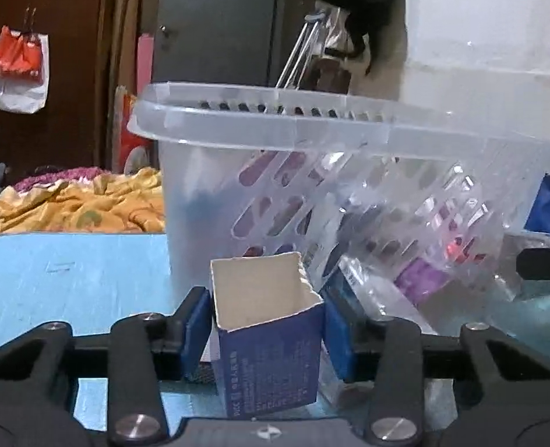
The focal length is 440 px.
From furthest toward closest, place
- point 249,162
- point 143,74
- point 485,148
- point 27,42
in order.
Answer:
point 143,74, point 27,42, point 485,148, point 249,162

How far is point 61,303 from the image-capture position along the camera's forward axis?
0.249m

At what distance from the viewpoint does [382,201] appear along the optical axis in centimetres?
22.8

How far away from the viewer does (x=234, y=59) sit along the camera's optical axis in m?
2.636

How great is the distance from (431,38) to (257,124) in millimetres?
1226

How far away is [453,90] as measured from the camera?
43.64 inches

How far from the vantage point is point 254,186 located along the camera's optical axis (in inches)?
8.06

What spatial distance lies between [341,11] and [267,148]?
1.380 m

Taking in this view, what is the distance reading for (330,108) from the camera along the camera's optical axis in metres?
0.380

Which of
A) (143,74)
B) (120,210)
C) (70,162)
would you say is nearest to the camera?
(120,210)

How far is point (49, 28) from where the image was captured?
194.6cm

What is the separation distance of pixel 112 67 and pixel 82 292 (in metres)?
2.473

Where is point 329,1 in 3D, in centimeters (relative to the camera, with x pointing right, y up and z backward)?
(17.8, 70.3, -124.8)

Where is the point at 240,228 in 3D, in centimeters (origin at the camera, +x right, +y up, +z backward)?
(-1.7, -0.2, -21.4)

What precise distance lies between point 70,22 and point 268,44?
1.282 meters

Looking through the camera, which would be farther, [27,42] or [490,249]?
[27,42]

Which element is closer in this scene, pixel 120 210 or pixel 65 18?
pixel 120 210

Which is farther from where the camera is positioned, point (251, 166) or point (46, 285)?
point (46, 285)

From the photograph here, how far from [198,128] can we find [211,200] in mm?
39

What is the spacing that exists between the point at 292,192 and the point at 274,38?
2.715m

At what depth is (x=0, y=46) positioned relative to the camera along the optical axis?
72.37 inches

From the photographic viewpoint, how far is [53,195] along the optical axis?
3.544 ft

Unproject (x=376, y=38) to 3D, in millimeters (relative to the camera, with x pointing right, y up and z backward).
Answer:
(375, 675, -1464)
